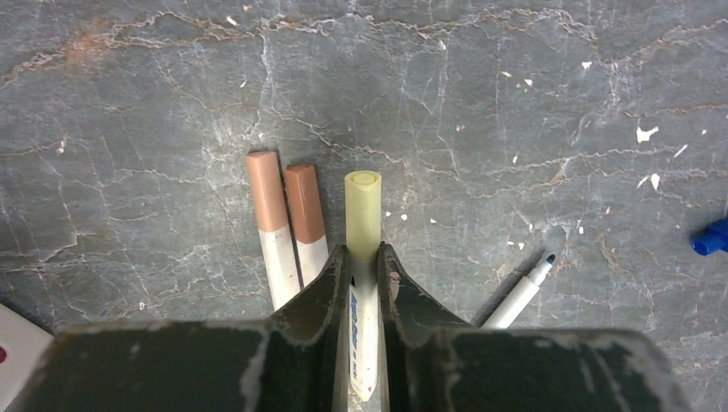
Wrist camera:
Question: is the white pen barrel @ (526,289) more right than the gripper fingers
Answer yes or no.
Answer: Yes.

